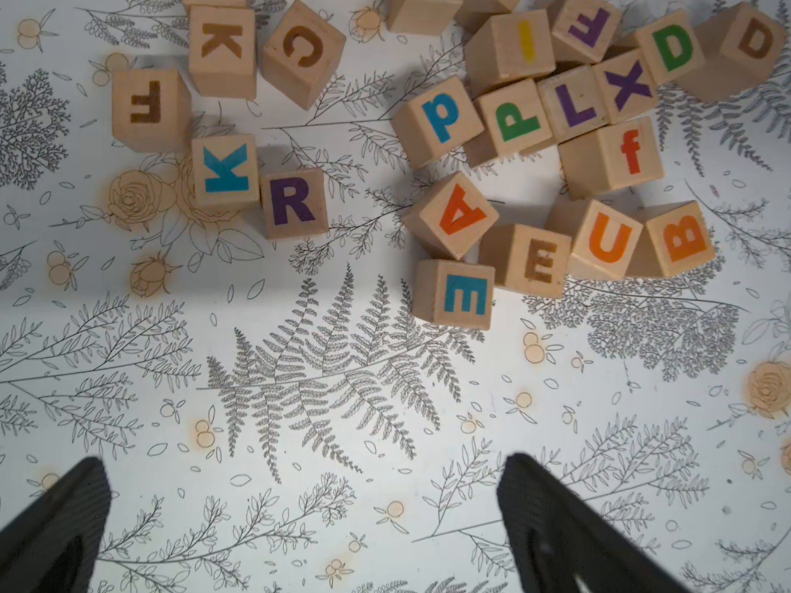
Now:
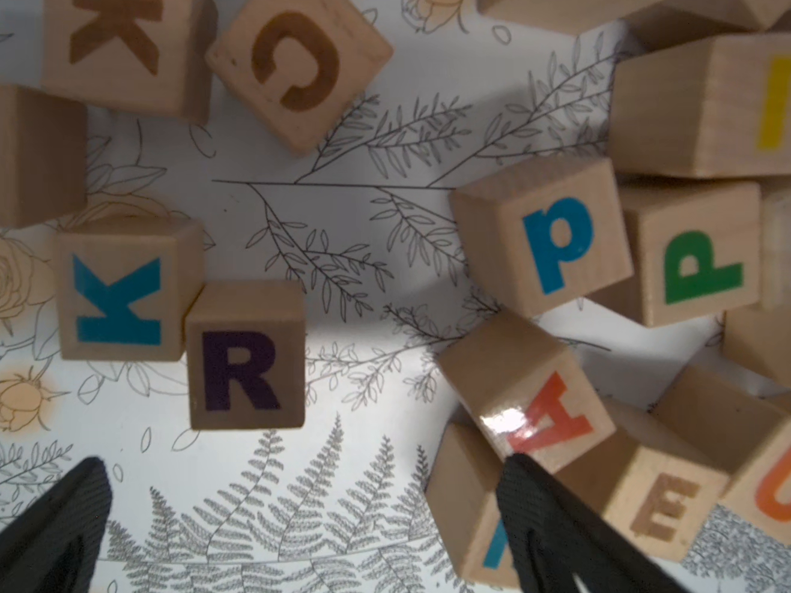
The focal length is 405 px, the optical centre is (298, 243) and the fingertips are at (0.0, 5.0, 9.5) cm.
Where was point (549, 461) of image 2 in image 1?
[466, 239]
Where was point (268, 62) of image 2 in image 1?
[290, 47]
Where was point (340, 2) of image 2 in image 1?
[320, 20]
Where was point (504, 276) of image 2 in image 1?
[421, 140]
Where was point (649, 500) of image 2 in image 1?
[530, 257]
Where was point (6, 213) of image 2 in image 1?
[171, 127]
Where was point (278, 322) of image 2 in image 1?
[307, 171]
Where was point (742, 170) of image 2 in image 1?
[522, 72]
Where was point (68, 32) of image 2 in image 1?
[201, 44]
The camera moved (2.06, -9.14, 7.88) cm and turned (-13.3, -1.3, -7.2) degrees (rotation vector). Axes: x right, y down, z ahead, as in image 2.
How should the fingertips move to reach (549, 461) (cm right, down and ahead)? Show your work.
In image 1: (466, 239)
Lens distortion: small
With the camera's turn undone = (466, 239) rotated by (13.3, 1.3, 7.2) degrees = (486, 166)
Shift in y = 166 − 461 = -295 px
Pixels from centre = 166 − 243 = -77 px
Depth = (focal length × move down − pixels from centre × move ahead) / shift = (405 × (-9.14) − (-77) × 7.88) / (-295) = (-3701.7 − (-606.76)) / (-295) = -3094.94 / (-295) = 10.5 cm
Right of the camera ≈ 6.5 cm
Down from the camera ≈ 5.3 cm
From the fingertips = (right, down, depth) − fingertips = (6.5, 5.3, 10.5) − (0.0, 5.0, 9.5) = (6.5, 0.3, 1.0) cm
Between the fingers? no
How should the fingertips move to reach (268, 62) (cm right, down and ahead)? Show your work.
In image 1: (290, 47)
Lens distortion: small, but non-square pixels can throw off triangulation
Depth ≈ 8.7 cm
Right of the camera ≈ -0.7 cm
Down from the camera ≈ -3.7 cm
From the fingertips = (right, down, depth) − fingertips = (-0.7, -3.7, 8.7) − (0.0, 5.0, 9.5) = (-0.7, -8.7, -0.8) cm
Between the fingers? no
